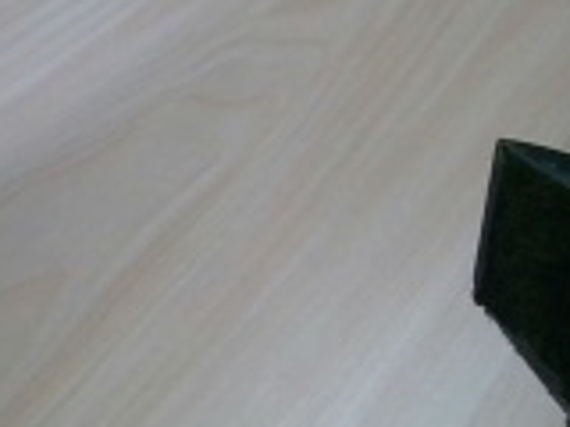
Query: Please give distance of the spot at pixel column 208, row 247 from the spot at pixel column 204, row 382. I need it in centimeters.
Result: about 4.4 centimeters
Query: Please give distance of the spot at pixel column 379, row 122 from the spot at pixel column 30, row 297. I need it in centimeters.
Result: about 15.2 centimeters
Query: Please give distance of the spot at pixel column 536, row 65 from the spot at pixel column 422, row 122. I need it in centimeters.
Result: about 7.4 centimeters
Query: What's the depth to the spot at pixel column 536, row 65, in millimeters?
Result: about 359 millimeters
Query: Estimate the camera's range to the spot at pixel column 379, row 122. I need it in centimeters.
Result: about 31.0 centimeters
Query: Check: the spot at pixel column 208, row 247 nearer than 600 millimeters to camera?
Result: yep
